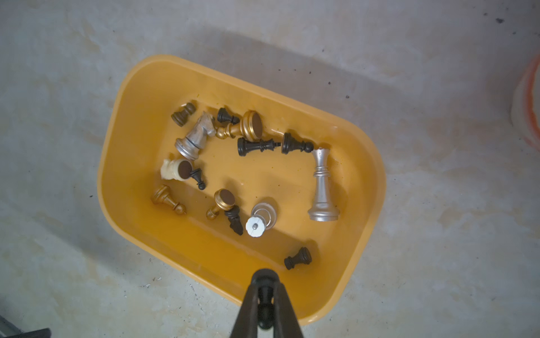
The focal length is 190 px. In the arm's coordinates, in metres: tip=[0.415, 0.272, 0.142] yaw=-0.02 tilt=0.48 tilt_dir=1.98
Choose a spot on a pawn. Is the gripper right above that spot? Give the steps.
Pawn: pixel (302, 257)
Going straight down, the gripper lands at: (268, 284)
Error right in the picture: about 0.015 m
Error up in the picture: about -0.033 m (measured in the arm's xy plane; from this camera angle, the point appears above the landing spot)
Picture right, in the arm's axes = (cos(yaw), sin(yaw)) = (cos(-0.02), sin(-0.02)) = (1.000, -0.020)
Picture up, in the arm's axes = (-sin(yaw), cos(yaw)) = (0.020, 1.000)
Move = error right * picture right + error up * picture up = 0.015 * (1.000, -0.020) + (-0.033) * (0.020, 1.000) = (0.014, -0.033) m
Target = tip + move = (0.415, 0.272) + (0.014, -0.033) = (0.429, 0.239) m
Length of the move = sqrt(0.014^2 + (-0.033)^2) = 0.036 m
Lined up (within 0.02 m)? 0.036 >= 0.02, so no
